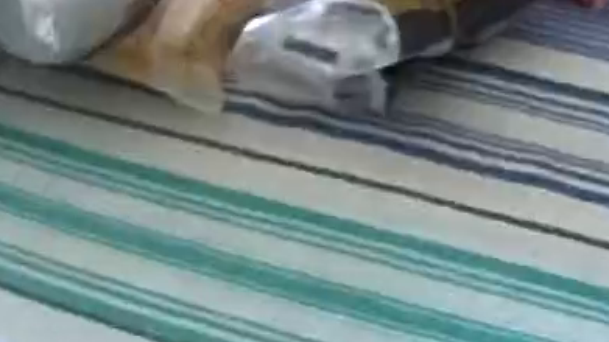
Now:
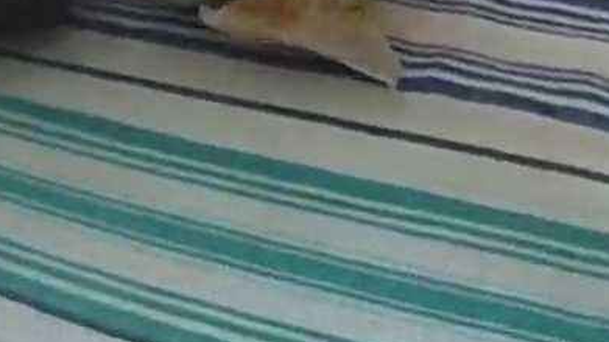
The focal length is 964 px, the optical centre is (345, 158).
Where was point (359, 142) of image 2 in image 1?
[237, 163]
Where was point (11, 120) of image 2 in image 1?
out of view
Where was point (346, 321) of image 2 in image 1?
[217, 297]
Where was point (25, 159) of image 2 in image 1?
out of view
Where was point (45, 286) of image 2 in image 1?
out of view
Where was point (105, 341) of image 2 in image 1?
[27, 303]
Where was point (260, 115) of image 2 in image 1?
[164, 139]
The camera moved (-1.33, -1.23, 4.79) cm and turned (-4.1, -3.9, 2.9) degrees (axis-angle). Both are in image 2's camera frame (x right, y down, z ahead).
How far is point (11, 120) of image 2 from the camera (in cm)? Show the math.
Match in image 1: out of view, so can't triangulate
Depth ~ 21.3 cm
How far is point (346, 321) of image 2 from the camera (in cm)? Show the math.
Match in image 1: (217, 297)
Lens distortion: small
Without the rotation = (217, 297) rotated by (4.1, 3.9, -2.9) degrees = (289, 231)
Parallax in y = 231 - 321 = -90 px
Pixels from centre = 231 - 158 = 73 px
Depth = (focal length * move down - pixels from centre * move ahead) / parallax = (964 * (-1.23) - 73 * 4.79) / (-90) = (-1185.72 - 349.67) / (-90) = -1535.39 / (-90) = 17.1 cm
